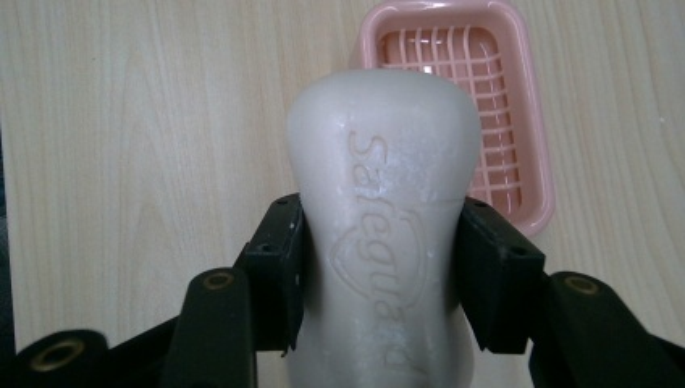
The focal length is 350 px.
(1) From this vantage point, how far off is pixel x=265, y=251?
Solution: Approx. 0.071 m
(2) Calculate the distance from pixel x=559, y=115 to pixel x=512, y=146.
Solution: Approx. 0.055 m
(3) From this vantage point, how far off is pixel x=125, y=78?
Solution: Approx. 0.190 m
